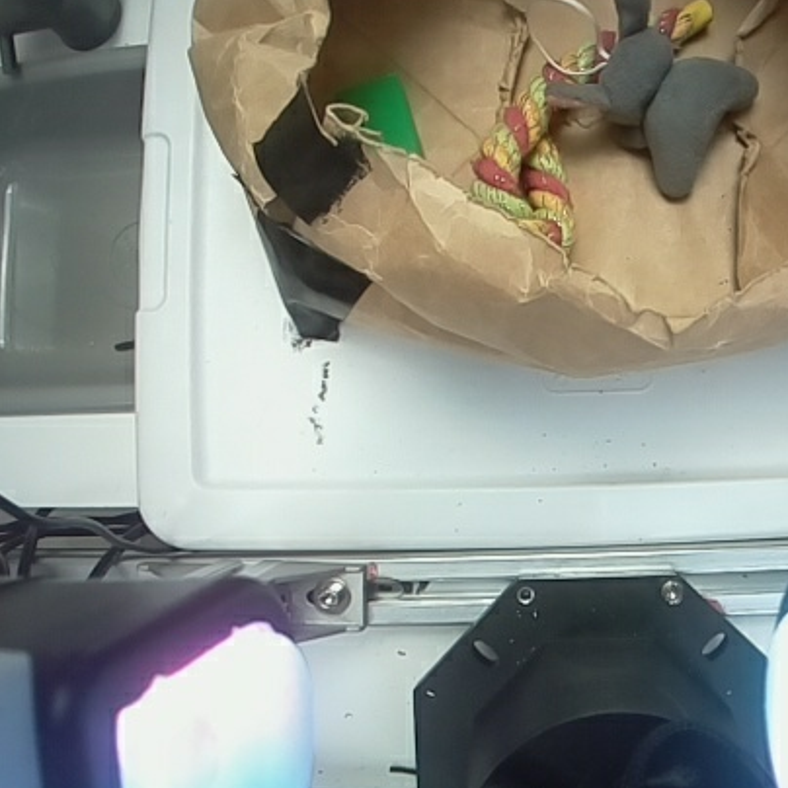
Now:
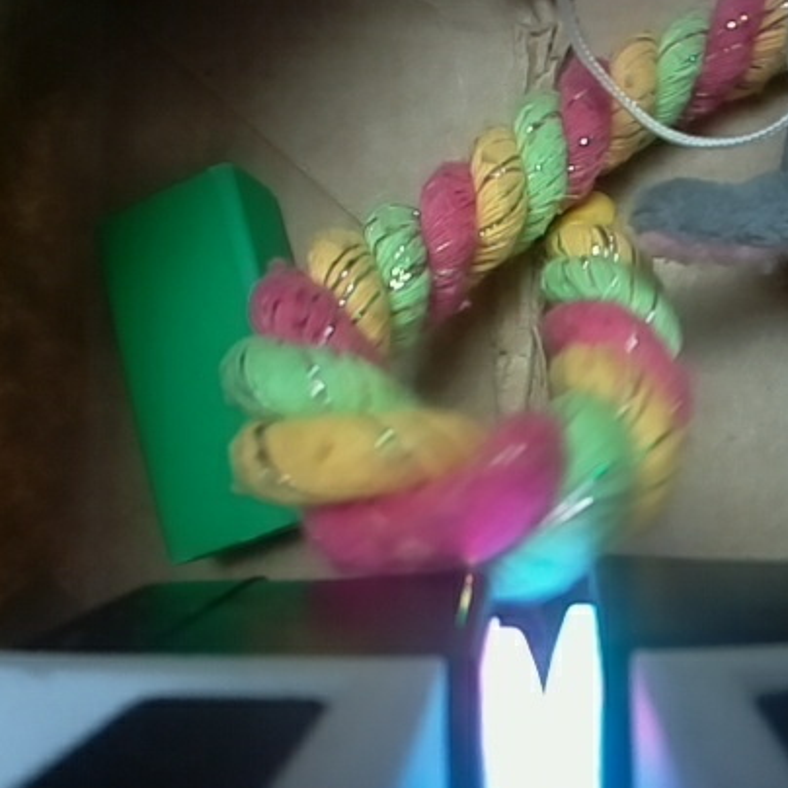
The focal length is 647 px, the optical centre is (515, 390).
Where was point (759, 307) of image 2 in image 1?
[598, 145]
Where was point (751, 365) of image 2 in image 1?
[592, 165]
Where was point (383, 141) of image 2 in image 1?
[451, 71]
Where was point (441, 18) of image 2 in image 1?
[476, 23]
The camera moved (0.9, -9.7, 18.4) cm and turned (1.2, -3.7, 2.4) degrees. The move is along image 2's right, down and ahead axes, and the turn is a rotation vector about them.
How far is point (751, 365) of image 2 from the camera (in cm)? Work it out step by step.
Same point in image 1: (592, 165)
Lens distortion: small
Without the rotation = (592, 165) rotated by (-1.2, 3.7, -2.4) degrees = (625, 174)
Parallax in y = 174 - 365 = -191 px
Pixels from centre = 174 - 390 = -216 px
Depth = (focal length * move down - pixels from centre * move ahead) / parallax = (647 * (-9.7) - (-216) * 18.4) / (-191) = (-6275.9 - (-3974.4)) / (-191) = -2301.5 / (-191) = 12.0 cm
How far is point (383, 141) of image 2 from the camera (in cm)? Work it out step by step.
Same point in image 1: (451, 71)
Lens distortion: small
Without the rotation = (451, 71) rotated by (-1.2, 3.7, -2.4) degrees = (481, 91)
Parallax in x = 481 - 383 = 98 px
Pixels from centre = 481 - 515 = -34 px
Depth = (focal length * move right - pixels from centre * move ahead) / parallax = (647 * 0.9 - (-34) * 18.4) / 98 = (582.3 - (-625.6)) / 98 = 1207.9 / 98 = 12.3 cm
